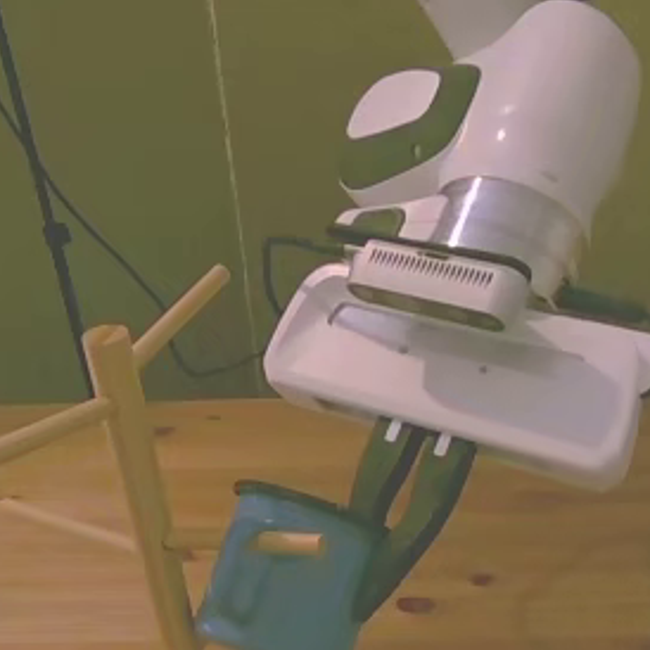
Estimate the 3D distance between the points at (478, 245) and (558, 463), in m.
0.114
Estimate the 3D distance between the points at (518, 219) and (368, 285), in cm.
8.6
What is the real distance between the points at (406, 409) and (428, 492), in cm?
4.5
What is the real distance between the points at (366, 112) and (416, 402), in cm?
20.2
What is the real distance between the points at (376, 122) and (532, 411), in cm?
21.2
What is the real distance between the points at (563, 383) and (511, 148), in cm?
12.8
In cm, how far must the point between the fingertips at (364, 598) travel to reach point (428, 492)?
6.1
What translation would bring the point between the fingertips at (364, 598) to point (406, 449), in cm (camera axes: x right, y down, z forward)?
2.1, -7.4, 1.1
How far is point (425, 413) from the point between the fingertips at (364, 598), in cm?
9.7
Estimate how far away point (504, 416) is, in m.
0.448
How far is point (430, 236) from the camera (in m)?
0.471
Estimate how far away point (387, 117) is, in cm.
52.9
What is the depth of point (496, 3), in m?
0.649
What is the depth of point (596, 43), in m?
0.488
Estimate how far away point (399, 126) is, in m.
0.518
